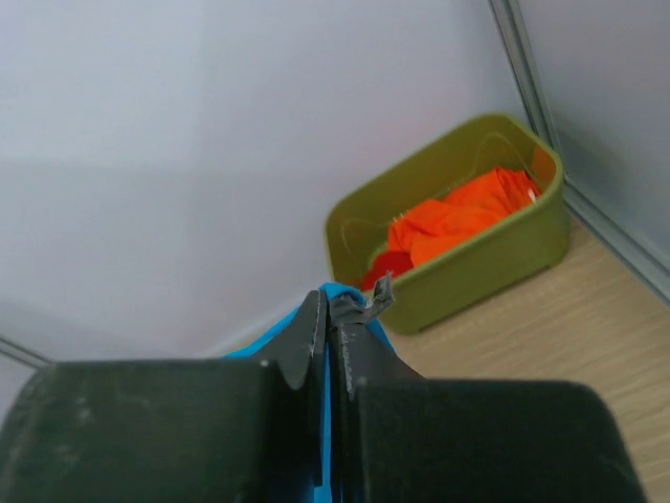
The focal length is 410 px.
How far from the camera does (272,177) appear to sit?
758 mm

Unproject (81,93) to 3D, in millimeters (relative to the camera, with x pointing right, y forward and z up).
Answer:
(-393, 625, 242)

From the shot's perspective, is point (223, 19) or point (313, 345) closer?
point (313, 345)

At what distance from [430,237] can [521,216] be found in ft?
0.772

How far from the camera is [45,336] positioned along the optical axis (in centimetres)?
93.1

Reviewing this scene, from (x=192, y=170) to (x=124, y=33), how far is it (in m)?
0.228

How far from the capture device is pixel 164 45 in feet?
1.967

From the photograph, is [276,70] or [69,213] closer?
[276,70]

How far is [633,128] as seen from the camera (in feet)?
1.632

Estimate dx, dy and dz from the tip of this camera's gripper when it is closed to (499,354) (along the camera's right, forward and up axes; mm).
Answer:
(247, 462, -137)

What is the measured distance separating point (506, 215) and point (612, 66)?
0.270 metres

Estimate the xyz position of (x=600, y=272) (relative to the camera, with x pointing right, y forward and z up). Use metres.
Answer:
(0.390, 0.601, -0.032)

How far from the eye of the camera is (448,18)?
62.8 centimetres

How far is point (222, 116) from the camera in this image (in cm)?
67.6

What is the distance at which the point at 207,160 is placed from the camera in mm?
720

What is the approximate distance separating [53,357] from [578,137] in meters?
1.201

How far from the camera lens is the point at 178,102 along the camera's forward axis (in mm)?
652

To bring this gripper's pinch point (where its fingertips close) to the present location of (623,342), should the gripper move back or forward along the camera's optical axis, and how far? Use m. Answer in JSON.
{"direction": "forward", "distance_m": 0.380}

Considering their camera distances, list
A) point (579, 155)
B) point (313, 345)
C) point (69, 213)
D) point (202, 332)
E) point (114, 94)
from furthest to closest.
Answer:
point (202, 332) > point (69, 213) > point (579, 155) > point (114, 94) > point (313, 345)

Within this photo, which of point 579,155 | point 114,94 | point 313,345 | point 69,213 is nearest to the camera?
point 313,345

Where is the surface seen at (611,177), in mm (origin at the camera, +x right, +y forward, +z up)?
(419, 617, 112)

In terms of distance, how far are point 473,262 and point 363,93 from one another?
0.332 m

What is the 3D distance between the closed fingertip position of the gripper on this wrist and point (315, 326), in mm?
44

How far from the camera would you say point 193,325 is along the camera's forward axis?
0.970 metres

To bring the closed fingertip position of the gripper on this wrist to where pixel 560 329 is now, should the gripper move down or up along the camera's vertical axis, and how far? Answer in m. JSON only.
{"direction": "down", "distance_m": 0.094}

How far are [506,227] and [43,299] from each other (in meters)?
0.917

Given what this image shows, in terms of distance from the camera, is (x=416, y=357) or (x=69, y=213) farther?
(x=69, y=213)
